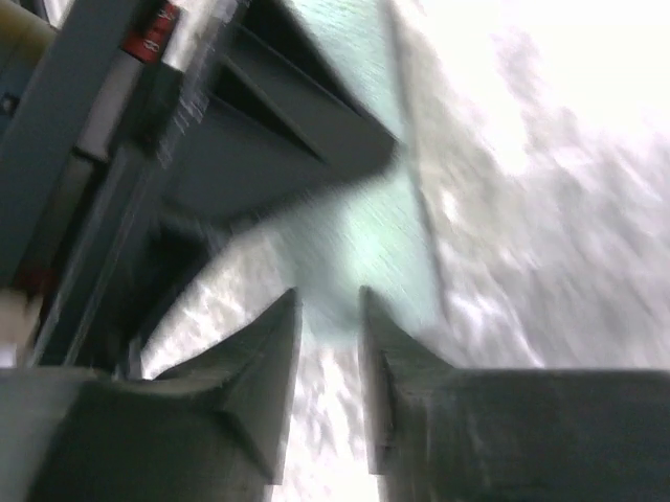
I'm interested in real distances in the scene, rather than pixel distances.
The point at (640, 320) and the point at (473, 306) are 5.6 centimeters apart.
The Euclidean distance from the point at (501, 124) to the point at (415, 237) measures 5.6 centimeters.
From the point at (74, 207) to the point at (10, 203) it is 2.5 centimeters.
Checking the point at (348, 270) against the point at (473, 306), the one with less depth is the point at (473, 306).
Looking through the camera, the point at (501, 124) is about 14.5 centimeters away.
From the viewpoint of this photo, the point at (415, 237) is 17.5 centimeters away.
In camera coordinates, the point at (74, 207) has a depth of 9.9 centimeters.
